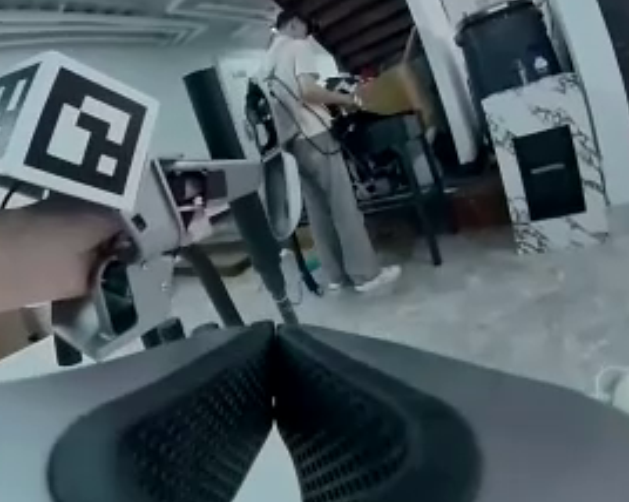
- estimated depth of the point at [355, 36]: 520.6 cm
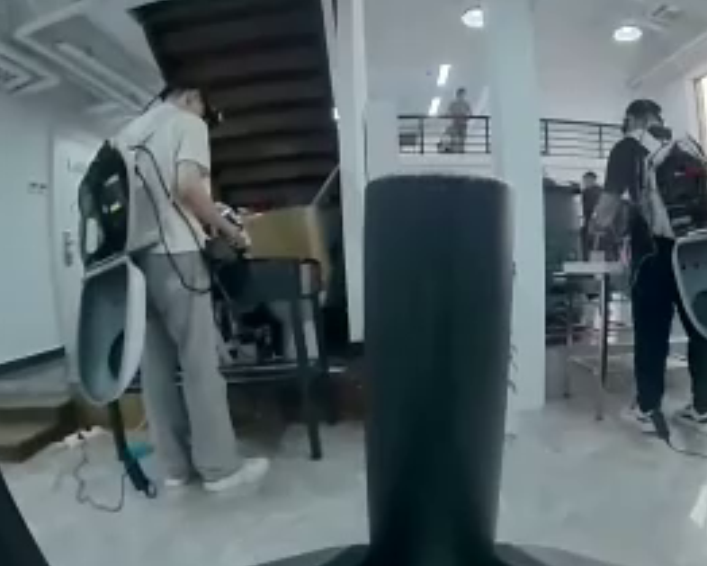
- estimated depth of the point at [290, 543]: 160.9 cm
